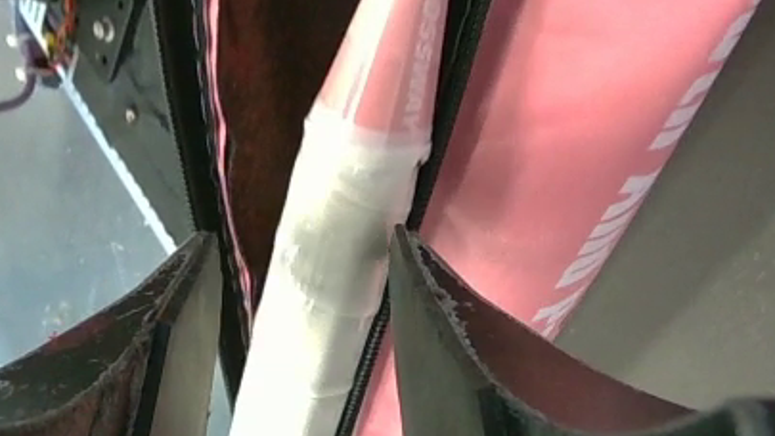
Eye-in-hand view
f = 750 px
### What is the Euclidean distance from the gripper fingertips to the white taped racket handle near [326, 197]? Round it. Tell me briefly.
The distance from the fingertips to the white taped racket handle near [326, 197] is 1 cm.

